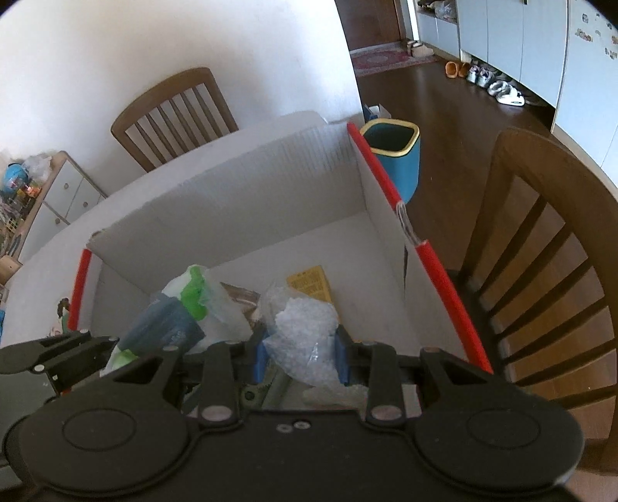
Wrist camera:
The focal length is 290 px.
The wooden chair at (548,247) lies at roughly 29.8 cm from the camera.
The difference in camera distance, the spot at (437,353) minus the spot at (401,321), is -13.6 cm.
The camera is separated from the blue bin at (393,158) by 97.2 cm.
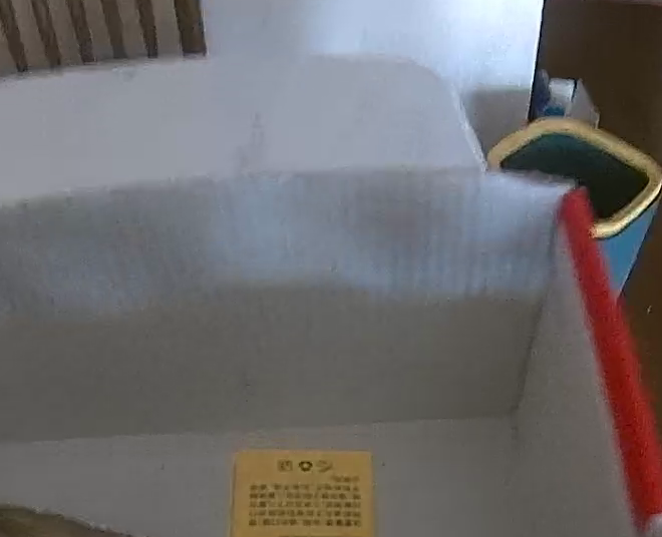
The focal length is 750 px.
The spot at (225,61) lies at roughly 45.3 cm from the camera.
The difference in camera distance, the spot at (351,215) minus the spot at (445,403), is -5.7 cm.
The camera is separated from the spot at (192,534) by 23.9 cm.
